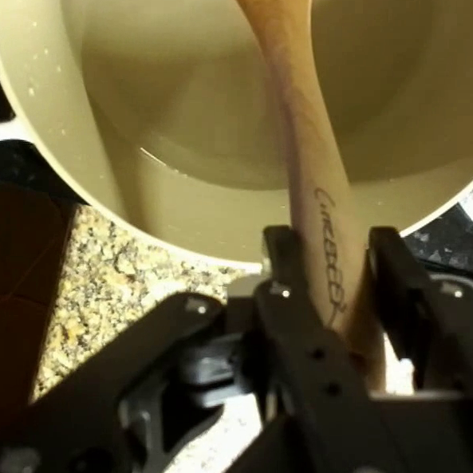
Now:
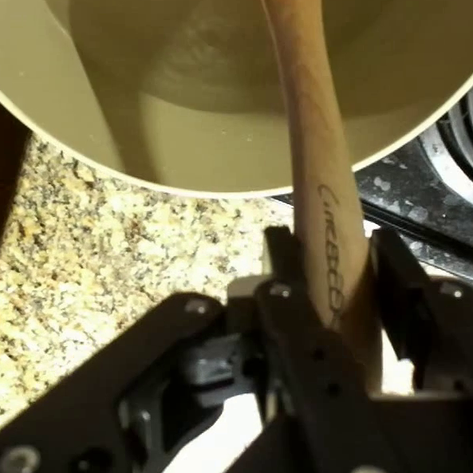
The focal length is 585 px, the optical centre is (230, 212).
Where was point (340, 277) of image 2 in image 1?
moved
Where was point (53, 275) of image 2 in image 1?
hidden
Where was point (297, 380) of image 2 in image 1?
on the gripper
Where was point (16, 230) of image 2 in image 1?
[59, 333]
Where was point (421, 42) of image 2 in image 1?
[457, 101]
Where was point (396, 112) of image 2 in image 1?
[451, 165]
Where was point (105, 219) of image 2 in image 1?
hidden
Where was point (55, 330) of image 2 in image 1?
hidden
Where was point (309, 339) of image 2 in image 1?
on the gripper
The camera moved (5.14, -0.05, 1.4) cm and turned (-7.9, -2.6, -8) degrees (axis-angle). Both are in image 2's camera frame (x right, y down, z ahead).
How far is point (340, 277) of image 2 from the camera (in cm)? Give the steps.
Same point in image 1: it moved, so can't triangulate
Depth ~ 15.1 cm
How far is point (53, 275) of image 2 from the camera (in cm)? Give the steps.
Same point in image 1: hidden, so can't triangulate
Depth ~ 51.2 cm
